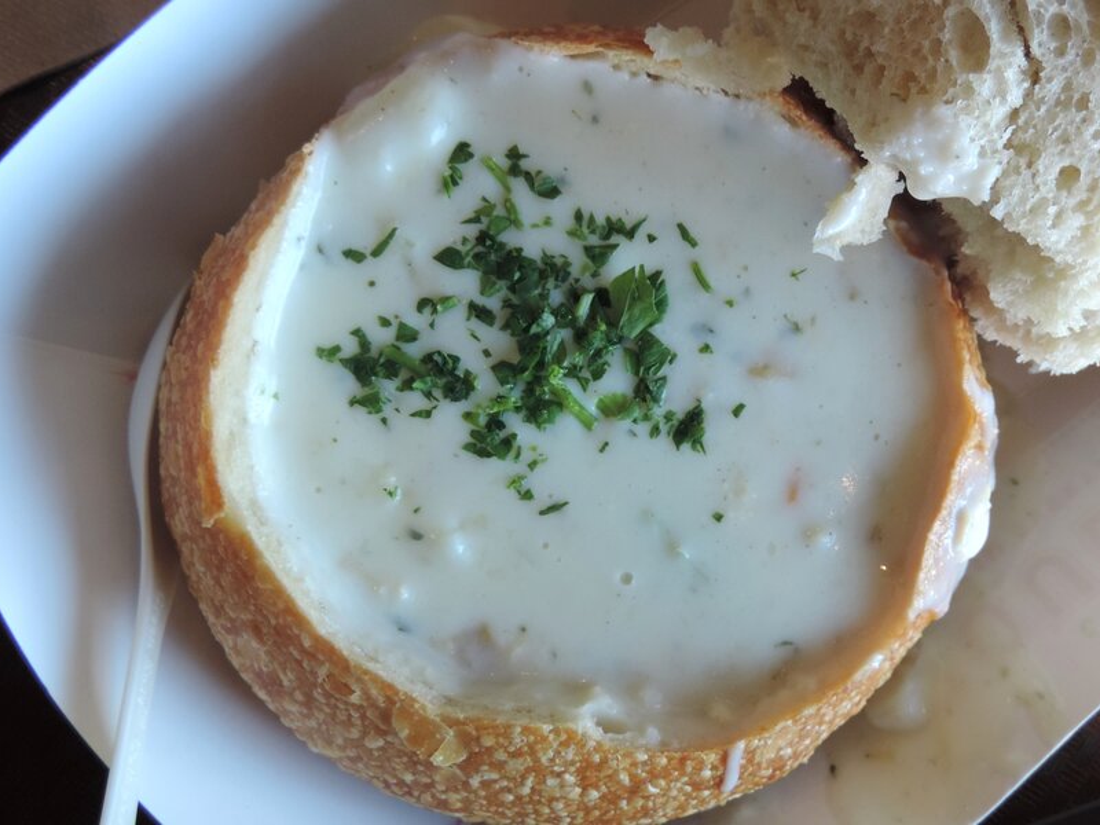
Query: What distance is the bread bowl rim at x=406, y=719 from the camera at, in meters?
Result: The bread bowl rim at x=406, y=719 sits about 0.262 meters away.
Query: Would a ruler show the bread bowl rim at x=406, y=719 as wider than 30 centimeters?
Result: no
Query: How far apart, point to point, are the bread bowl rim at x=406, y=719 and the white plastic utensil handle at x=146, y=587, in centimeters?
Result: It comes to 4.9 centimeters.
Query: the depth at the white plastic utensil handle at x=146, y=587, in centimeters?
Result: Roughly 27.6 centimeters.
